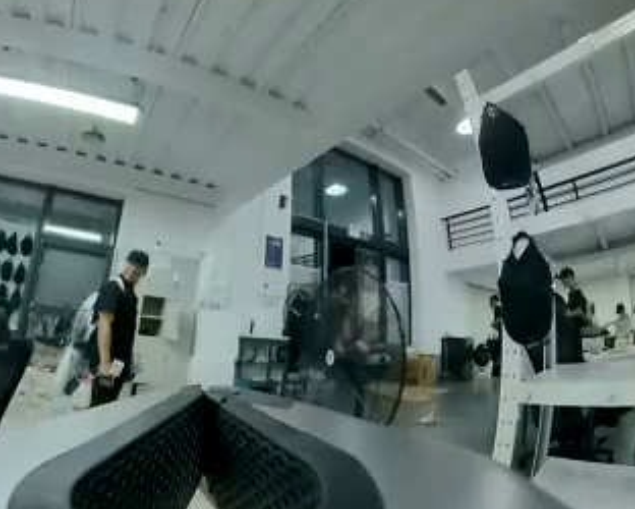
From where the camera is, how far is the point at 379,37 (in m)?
1.775

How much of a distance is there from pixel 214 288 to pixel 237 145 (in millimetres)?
1636

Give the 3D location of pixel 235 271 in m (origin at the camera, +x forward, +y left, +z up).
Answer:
(3.812, 1.026, -0.229)

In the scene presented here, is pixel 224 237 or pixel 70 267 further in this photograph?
pixel 224 237

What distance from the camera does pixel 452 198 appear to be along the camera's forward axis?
7842mm

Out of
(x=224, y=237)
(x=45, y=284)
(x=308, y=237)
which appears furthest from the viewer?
(x=308, y=237)

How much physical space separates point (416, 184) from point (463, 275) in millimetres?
2436

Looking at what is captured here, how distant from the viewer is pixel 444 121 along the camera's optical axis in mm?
6111

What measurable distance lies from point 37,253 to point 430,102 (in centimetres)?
673.0

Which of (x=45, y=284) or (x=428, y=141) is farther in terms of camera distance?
(x=428, y=141)

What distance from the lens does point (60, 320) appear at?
2.535m

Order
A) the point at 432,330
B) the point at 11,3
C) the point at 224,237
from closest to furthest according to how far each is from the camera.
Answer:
the point at 11,3 → the point at 224,237 → the point at 432,330

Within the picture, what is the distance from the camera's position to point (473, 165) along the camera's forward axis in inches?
292.16

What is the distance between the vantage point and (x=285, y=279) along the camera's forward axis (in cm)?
434.1

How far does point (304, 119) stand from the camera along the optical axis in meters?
2.400

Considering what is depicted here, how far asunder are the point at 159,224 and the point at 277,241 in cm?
170.3

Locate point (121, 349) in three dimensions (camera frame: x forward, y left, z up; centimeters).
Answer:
(186.7, 137.0, -72.8)

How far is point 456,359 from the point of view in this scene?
6063 millimetres

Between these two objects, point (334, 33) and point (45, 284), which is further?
point (45, 284)

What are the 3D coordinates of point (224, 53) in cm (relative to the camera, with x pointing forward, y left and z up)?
(176.9, 54.1, 136.0)

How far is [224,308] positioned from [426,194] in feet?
19.539

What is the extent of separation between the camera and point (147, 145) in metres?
2.666

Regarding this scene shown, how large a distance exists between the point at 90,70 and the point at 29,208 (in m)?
2.101
